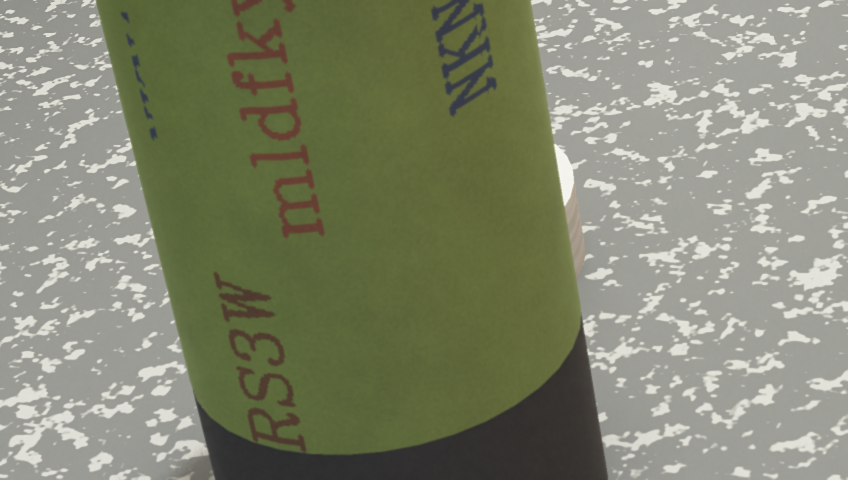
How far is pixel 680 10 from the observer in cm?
74.7

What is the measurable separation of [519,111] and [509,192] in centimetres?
1.4

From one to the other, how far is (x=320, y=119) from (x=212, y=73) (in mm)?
20

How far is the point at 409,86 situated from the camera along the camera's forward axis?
49.8 centimetres

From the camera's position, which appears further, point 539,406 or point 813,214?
point 813,214

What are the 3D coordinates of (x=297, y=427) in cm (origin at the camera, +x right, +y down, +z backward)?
(-2.3, 3.4, -53.2)

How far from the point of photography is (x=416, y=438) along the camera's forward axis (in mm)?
531

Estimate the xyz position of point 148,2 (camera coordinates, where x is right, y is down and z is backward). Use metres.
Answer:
(-0.046, -0.040, -0.494)

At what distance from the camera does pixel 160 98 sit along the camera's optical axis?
50.6cm

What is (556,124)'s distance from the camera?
70.7cm

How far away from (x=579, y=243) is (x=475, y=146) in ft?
0.460

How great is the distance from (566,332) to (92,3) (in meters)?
0.298

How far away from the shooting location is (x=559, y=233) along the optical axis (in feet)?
1.776

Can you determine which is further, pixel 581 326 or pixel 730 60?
pixel 730 60

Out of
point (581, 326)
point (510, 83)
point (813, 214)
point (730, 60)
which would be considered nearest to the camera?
point (510, 83)

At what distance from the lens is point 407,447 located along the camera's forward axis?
0.532m

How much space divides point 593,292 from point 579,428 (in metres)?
0.087

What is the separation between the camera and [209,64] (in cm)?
49.5

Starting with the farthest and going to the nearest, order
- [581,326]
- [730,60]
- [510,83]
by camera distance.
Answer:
[730,60]
[581,326]
[510,83]

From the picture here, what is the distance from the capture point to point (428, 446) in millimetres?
532

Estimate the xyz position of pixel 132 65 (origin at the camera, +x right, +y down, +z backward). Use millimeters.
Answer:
(-50, -30, -509)

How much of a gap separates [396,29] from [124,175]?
0.240 meters

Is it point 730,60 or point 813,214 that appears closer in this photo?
point 813,214
